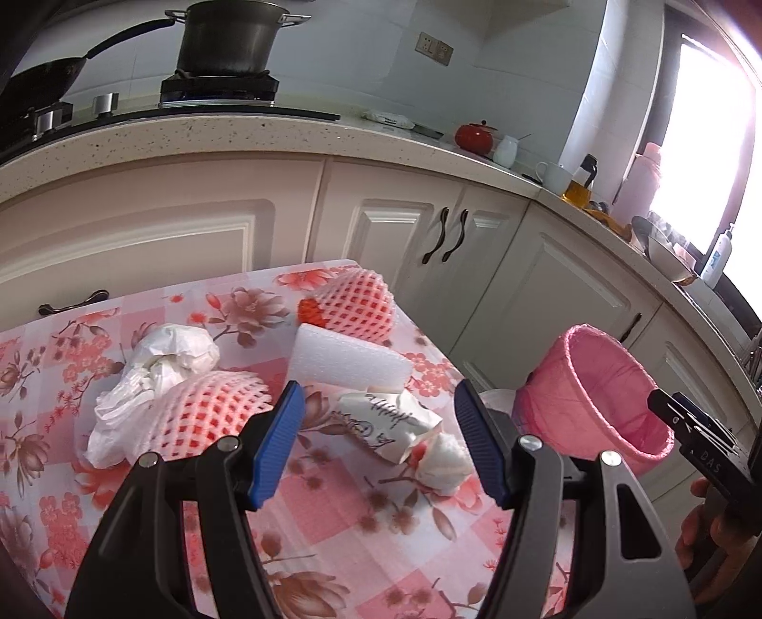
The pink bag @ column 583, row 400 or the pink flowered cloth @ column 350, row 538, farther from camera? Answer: The pink bag
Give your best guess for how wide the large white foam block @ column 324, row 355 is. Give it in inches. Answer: 1.4 in
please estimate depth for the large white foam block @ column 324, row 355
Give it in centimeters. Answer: 20.2 cm
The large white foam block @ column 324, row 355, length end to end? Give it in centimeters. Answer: 8.5 cm
